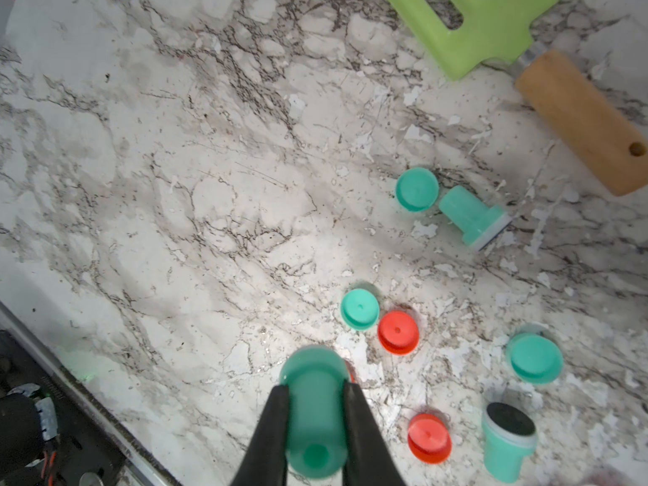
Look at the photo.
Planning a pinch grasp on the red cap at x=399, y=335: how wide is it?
2.6 centimeters
